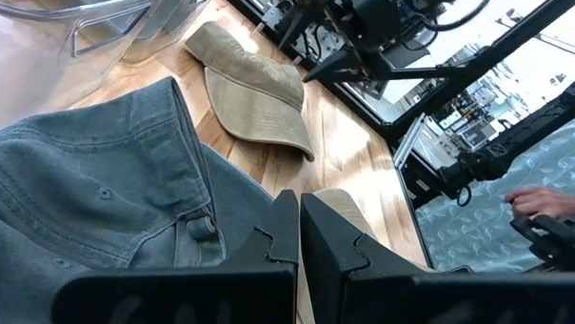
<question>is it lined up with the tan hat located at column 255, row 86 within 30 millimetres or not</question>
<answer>nope</answer>
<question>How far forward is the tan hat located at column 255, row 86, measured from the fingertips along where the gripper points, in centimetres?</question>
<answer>33.6</answer>
